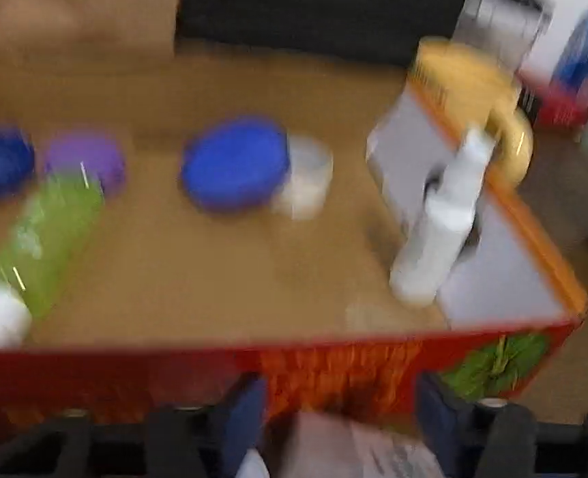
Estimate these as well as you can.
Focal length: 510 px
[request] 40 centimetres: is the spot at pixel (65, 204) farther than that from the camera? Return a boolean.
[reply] False
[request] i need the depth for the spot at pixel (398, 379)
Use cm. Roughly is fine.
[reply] 19 centimetres
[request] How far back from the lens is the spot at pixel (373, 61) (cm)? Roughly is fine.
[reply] 46 centimetres
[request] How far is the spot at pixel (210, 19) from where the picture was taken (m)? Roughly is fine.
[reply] 0.42 metres
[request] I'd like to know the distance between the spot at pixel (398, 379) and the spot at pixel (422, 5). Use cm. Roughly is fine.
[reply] 37 centimetres
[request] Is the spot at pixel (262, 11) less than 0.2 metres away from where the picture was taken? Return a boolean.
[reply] False
